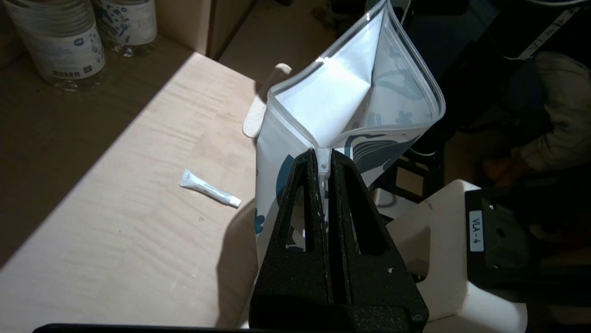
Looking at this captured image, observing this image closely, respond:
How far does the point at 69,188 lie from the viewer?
11.82 inches

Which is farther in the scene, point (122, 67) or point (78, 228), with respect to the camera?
point (122, 67)

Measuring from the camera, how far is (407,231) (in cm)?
37.0

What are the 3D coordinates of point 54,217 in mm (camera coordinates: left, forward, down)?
(232, 284, 43)

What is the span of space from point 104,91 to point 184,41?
0.138 meters

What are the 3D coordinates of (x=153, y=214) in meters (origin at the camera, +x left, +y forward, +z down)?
(0.151, 0.315, 0.044)

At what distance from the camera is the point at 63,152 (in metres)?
0.315

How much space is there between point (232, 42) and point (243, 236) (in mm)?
1466

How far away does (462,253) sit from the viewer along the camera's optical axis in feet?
0.852

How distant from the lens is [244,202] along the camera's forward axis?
356 mm

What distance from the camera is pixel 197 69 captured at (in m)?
0.430

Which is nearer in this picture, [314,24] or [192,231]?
[192,231]

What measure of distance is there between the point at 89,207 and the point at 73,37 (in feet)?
0.557

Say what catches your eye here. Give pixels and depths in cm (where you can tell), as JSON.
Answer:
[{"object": "bag", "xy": [351, 110]}, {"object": "table", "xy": [138, 241], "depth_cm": 29.7}]

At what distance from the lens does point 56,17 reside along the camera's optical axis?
276 millimetres

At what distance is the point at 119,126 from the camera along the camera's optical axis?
34.9 centimetres

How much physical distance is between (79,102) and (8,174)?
105 millimetres

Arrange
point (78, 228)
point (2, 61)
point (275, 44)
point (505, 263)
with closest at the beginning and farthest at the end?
point (505, 263), point (78, 228), point (2, 61), point (275, 44)
